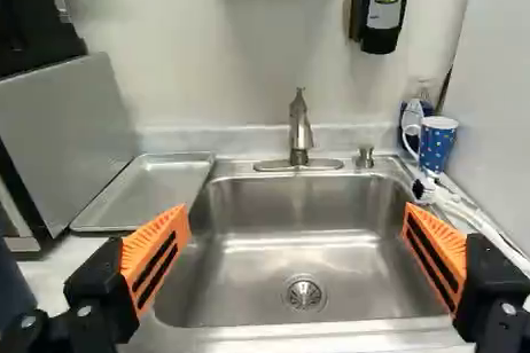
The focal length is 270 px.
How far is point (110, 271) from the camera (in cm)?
11.1
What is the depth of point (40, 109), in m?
0.447
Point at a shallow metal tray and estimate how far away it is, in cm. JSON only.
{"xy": [157, 182], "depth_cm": 68.0}
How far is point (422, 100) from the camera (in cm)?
73.8
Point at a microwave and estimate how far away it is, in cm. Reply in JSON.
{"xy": [20, 149], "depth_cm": 40.8}
